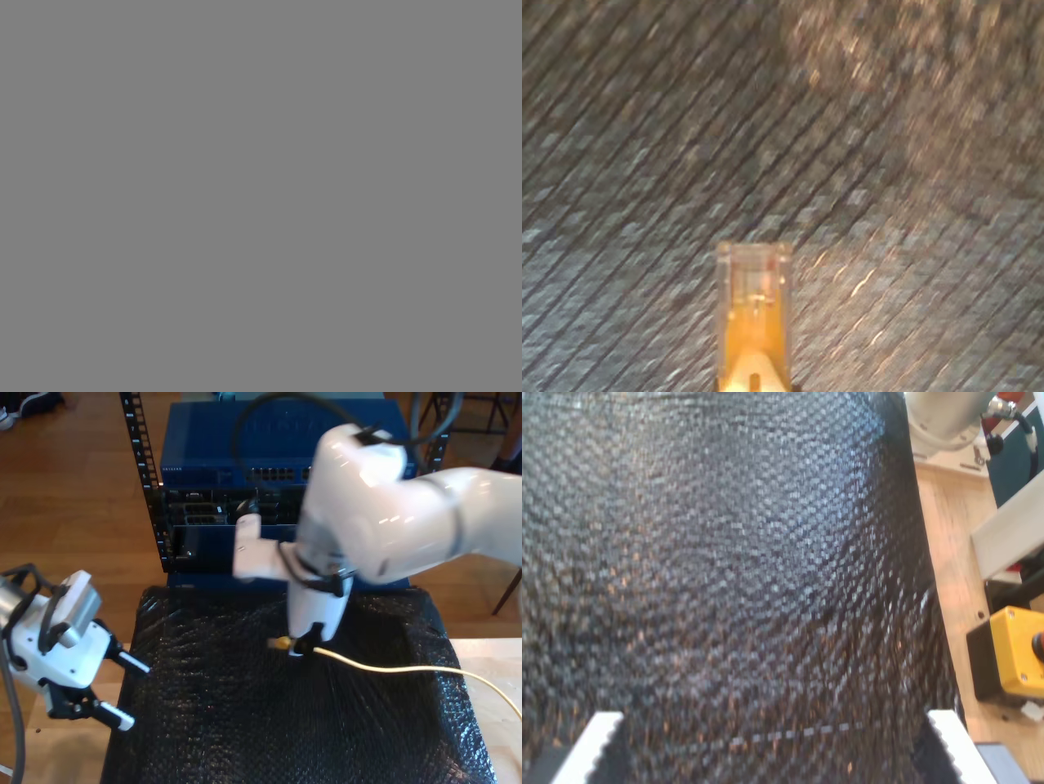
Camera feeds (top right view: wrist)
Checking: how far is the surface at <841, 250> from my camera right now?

Close to 11.9 inches.

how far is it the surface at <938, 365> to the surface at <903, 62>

Close to 4.4 inches.

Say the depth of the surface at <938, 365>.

Estimated at 12.2 inches.

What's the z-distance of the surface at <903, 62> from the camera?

Approximately 11.4 inches.

